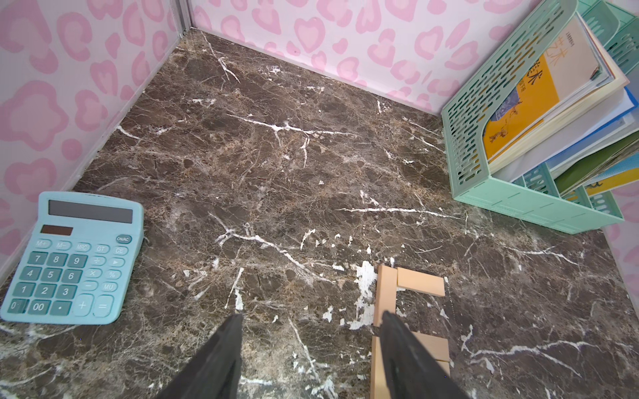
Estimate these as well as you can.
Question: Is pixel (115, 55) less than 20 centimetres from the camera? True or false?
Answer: False

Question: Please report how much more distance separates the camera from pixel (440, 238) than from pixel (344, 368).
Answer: 12.5 centimetres more distance.

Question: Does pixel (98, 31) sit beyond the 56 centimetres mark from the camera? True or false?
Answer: False

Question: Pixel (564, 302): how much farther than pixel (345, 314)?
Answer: Something like 10.3 centimetres.

